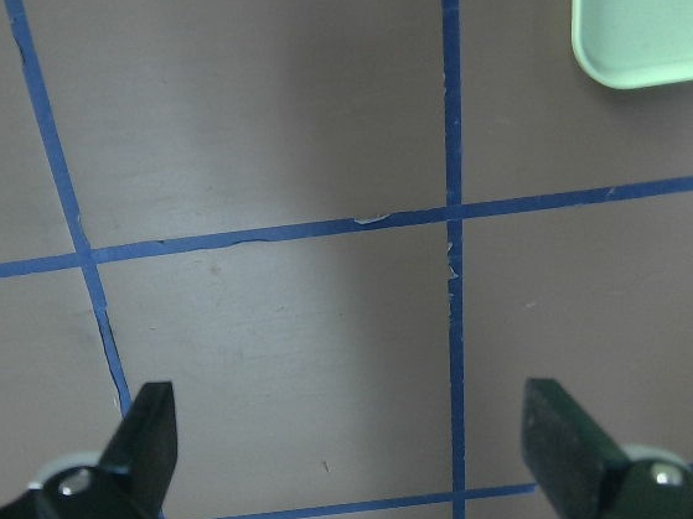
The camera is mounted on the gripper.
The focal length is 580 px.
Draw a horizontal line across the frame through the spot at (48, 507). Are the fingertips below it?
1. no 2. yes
1. no
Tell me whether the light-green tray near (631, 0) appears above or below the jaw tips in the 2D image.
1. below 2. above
2. above
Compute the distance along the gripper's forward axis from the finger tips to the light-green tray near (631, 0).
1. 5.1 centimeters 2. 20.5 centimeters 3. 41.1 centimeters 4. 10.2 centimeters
2. 20.5 centimeters
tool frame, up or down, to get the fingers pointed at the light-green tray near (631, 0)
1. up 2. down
1. up
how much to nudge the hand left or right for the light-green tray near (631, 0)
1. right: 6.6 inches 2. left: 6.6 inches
1. right: 6.6 inches
